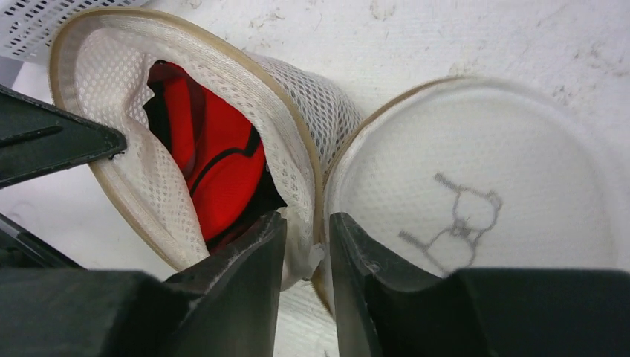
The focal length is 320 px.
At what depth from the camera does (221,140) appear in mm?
196

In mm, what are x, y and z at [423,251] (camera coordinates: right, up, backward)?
(62, -41, -180)

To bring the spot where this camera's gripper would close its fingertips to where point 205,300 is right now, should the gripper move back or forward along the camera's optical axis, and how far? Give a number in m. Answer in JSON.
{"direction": "back", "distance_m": 0.106}

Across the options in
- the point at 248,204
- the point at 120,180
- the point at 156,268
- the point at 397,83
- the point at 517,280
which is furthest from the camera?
the point at 156,268

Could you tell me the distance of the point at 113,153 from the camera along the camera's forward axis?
212 mm

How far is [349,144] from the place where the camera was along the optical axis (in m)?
0.16

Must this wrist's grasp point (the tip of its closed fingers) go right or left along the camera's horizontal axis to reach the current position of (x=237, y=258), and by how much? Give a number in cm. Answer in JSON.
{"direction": "left", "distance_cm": 1.7}

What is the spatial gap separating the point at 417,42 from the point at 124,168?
22.9 centimetres

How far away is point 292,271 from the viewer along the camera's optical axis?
5.96 inches

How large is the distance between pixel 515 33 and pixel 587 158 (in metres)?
0.10

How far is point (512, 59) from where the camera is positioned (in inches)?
8.36

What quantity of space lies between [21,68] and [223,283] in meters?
0.71

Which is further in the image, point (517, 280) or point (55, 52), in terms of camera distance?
point (55, 52)

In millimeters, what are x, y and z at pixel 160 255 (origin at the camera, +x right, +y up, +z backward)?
(-92, -46, -193)

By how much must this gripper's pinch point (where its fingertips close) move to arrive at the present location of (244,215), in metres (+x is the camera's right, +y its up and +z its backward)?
(-0.036, -0.003, -0.035)

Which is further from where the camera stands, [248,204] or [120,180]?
[120,180]

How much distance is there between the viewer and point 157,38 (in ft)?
0.49

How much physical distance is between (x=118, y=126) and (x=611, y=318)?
0.809 ft

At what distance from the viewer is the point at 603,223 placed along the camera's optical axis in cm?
17.2

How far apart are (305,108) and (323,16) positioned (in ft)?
0.52

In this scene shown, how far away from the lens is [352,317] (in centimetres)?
7.6

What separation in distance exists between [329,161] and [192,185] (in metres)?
0.09

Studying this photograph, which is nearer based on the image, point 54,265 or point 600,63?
point 600,63

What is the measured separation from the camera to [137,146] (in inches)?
8.41

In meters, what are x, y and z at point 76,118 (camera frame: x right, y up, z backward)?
(-0.147, 0.037, -0.198)

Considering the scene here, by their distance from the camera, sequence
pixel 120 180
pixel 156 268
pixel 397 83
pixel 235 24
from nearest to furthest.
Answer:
pixel 120 180, pixel 397 83, pixel 156 268, pixel 235 24

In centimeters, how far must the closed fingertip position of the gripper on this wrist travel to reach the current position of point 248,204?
4.7
